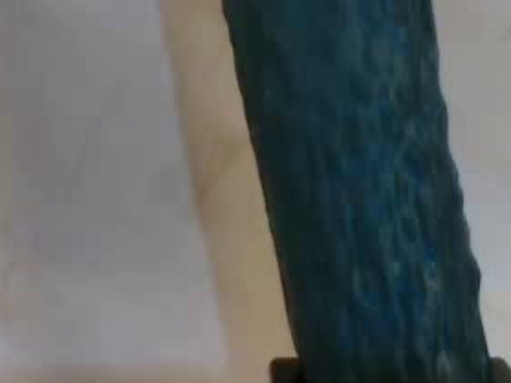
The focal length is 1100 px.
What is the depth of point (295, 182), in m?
0.159
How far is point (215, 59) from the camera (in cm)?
26.9
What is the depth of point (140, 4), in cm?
27.3
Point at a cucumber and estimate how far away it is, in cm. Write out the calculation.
Location: (354, 158)
Opposite edges: (268, 207), (456, 170)
Size in pixels = sqrt((456 - 268)**2 + (207 - 170)**2) = 192 px
Real size ~ 2.8 cm
Distance from the camera = focal length * real size / size in pixels = 1100 * 2.8 / 192 = 16.0 cm
